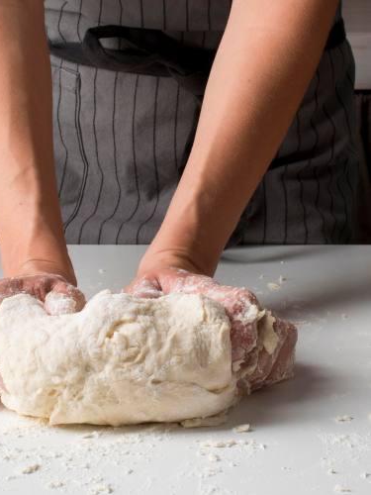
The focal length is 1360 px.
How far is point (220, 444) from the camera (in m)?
0.943
